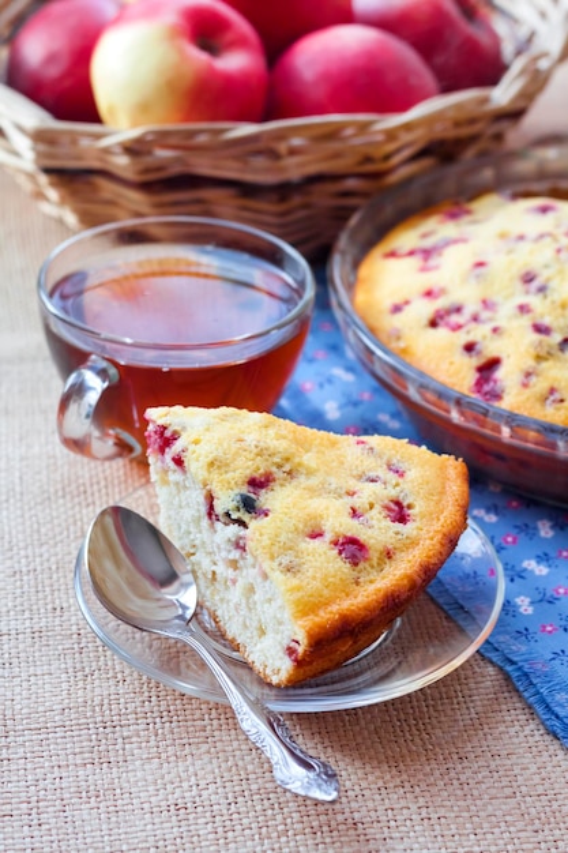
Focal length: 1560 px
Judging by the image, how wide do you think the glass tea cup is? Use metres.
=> 0.106 meters
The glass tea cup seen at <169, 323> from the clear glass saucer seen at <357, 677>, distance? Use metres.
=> 0.172 meters
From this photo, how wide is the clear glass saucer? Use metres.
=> 0.127 meters
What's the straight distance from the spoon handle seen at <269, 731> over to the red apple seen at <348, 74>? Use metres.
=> 0.345 meters
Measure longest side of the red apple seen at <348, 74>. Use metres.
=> 0.073 meters
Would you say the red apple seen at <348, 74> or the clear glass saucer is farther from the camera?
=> the red apple
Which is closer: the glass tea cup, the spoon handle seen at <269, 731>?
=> the spoon handle
